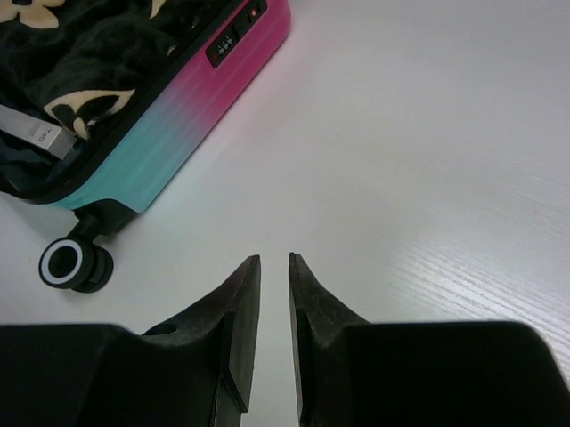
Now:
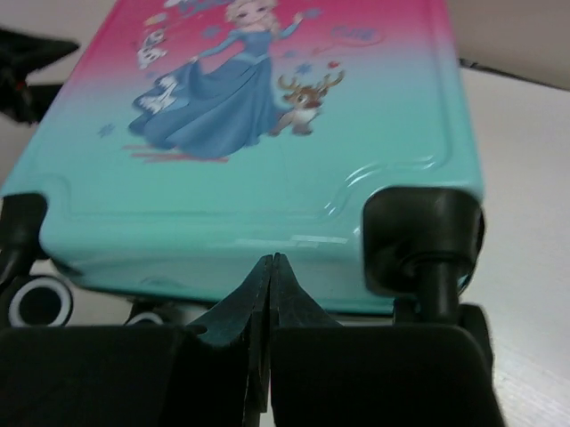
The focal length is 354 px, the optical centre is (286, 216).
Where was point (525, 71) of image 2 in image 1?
out of view
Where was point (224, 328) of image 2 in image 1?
on the gripper
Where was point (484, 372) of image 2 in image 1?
on the gripper
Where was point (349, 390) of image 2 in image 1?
on the gripper
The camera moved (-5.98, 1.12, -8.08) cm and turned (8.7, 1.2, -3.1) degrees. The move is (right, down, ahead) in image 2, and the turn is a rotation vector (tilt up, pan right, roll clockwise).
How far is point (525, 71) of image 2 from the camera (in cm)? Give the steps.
In image 1: out of view, so can't triangulate
Depth ≈ 56.1 cm
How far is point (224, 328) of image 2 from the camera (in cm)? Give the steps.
In image 1: it moves with the camera, so can't triangulate
Depth ≈ 7.4 cm
